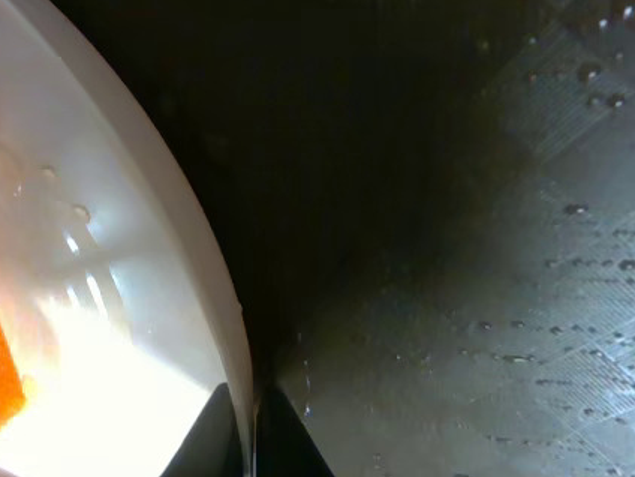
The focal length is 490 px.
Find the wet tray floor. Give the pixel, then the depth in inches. (523, 261), 2.9 in
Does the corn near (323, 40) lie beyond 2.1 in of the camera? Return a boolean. I can't tell, because I don't see any corn.
